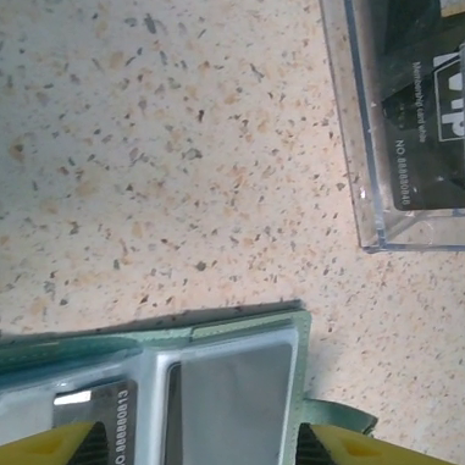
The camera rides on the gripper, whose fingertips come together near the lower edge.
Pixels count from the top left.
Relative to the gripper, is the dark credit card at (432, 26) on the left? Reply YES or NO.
NO
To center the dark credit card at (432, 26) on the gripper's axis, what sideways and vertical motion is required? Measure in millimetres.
right 79 millimetres / up 75 millimetres
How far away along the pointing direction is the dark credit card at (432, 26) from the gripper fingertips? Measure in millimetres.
approx. 118 millimetres
